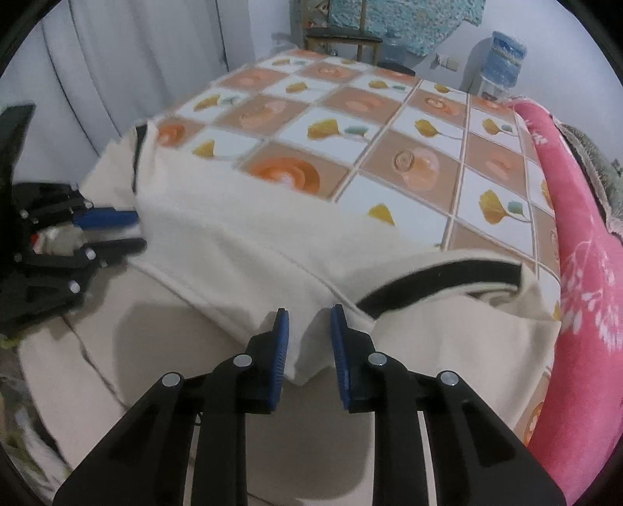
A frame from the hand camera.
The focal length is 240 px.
Tell me the distance from the camera to the spot at pixel 270,192. Answer in millimeters. Roughly is fine.
163
I want to know how far the spot at pixel 177,130 is from the camera. Answer in millimeters. Roughly is fine.
258
How do the spot at pixel 477,251 and the spot at pixel 429,102 compare, which is closer to the camera?
spot at pixel 477,251
Give me the depth of the spot at pixel 486,200. Answer in millimeters. Roughly is fine.
195
